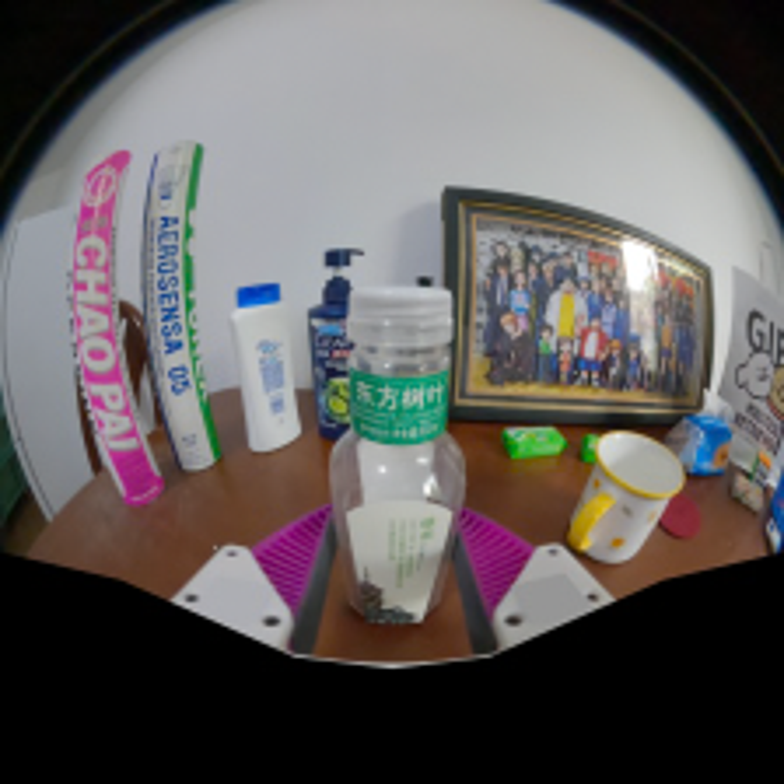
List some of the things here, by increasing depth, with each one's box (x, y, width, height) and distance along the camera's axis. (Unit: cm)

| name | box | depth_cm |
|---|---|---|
| white yellow mug | [567, 430, 119, 134] | 21.5 |
| white bottle blue cap | [238, 284, 42, 24] | 30.8 |
| dark blue pump bottle | [308, 248, 56, 193] | 33.1 |
| green small packet | [500, 427, 67, 31] | 34.5 |
| framed group photo | [441, 189, 273, 235] | 39.3 |

